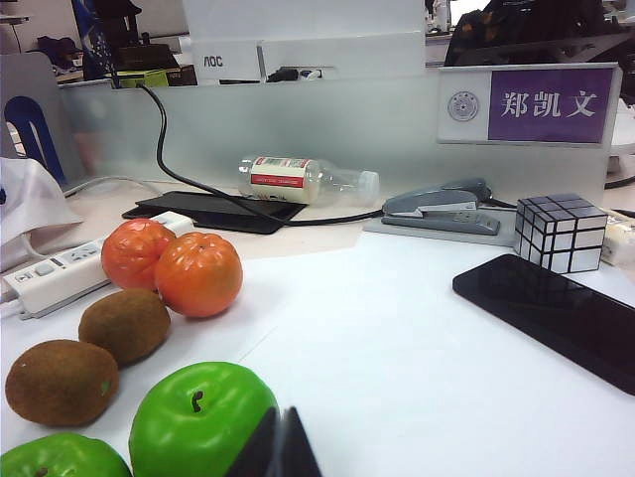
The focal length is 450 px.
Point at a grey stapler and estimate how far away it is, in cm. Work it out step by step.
Position in the image: (446, 208)
Edge pixels: (440, 230), (443, 185)
Apparent size = sqrt((443 - 440)**2 + (230 - 185)**2) = 45 px
Physical size ~ 5.2 cm
Distance from the camera = focal length * physical size / apparent size = 450 * 5.2 / 45 = 52.0 cm
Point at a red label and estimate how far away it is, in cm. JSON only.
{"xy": [285, 181], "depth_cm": 62.3}
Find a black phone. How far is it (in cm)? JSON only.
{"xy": [585, 325], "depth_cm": 34.4}
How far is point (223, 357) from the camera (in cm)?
36.9
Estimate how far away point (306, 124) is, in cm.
65.1
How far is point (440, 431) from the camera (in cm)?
28.5
